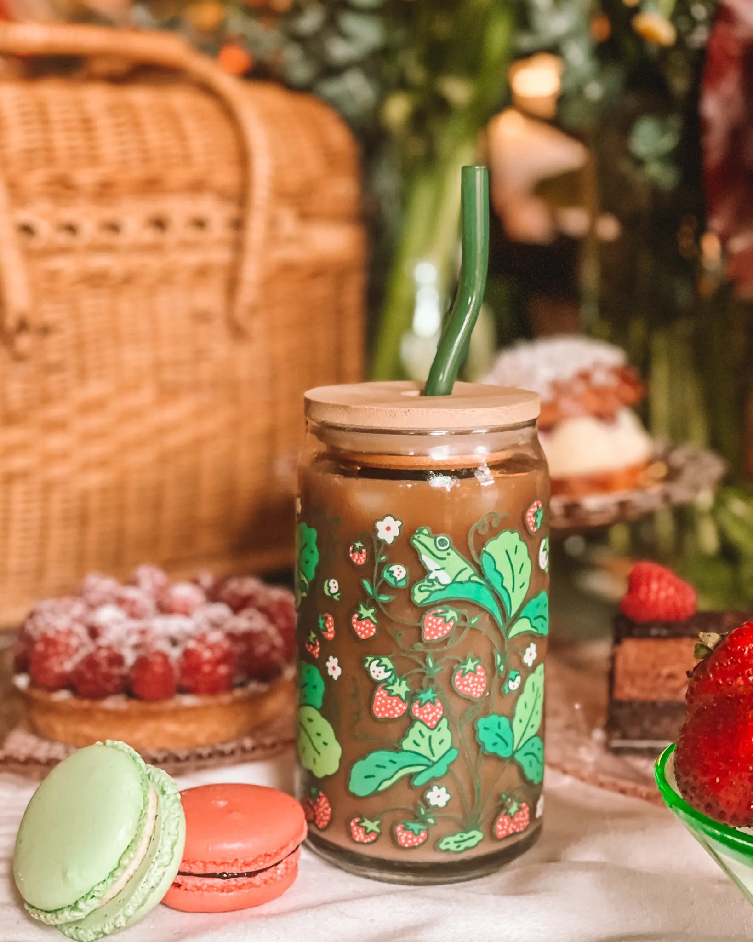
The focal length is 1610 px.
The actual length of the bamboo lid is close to 2.7 inches.
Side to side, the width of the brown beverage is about 2.9 inches.
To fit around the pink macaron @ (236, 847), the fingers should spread 1.8 inches.
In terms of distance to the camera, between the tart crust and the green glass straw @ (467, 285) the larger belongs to the tart crust.
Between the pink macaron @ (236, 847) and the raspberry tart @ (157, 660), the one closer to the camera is the pink macaron.
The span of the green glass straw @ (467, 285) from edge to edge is 0.3 inches.
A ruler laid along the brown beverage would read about 5.8 inches.
